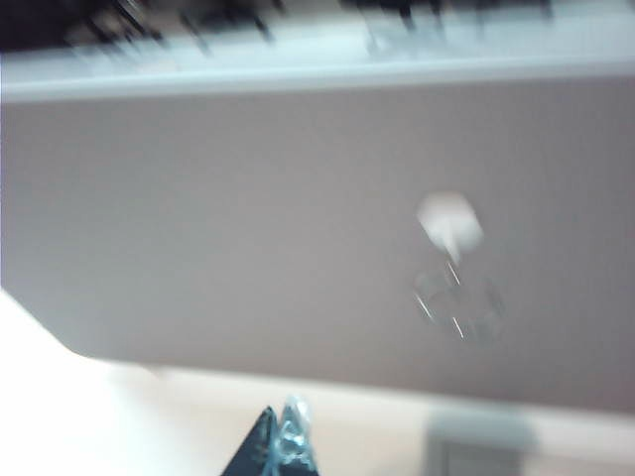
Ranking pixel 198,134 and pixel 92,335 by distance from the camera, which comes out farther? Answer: Pixel 92,335.
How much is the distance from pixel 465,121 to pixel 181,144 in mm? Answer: About 153 millimeters.
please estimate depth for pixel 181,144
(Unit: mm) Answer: About 254 millimeters.
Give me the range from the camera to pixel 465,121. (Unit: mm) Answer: About 214 millimeters.
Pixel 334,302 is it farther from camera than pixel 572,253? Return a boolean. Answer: True
